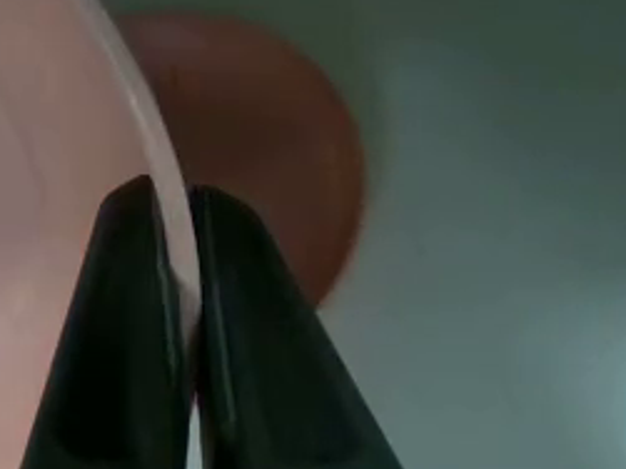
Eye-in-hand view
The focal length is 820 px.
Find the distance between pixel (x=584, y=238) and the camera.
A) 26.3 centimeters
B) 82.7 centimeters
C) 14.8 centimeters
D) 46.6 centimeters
A) 26.3 centimeters
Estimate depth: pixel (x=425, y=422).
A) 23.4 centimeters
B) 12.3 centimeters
A) 23.4 centimeters
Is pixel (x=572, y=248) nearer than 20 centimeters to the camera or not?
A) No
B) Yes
A) No
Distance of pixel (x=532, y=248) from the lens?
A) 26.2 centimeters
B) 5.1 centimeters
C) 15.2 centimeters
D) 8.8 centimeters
A) 26.2 centimeters
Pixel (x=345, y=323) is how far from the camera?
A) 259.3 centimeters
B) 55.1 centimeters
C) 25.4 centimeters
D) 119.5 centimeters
C) 25.4 centimeters
